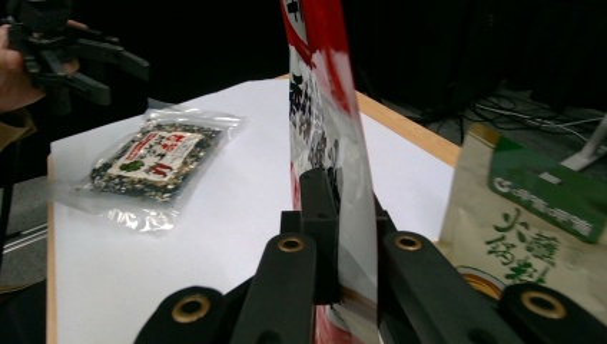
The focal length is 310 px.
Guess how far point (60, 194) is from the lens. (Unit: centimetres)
42.7cm.
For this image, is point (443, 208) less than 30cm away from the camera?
Nope.
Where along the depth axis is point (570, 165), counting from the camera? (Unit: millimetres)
1356mm.
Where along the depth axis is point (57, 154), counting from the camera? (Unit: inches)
20.6in.
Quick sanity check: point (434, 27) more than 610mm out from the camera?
Yep.
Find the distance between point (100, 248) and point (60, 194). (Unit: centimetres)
12.3cm.
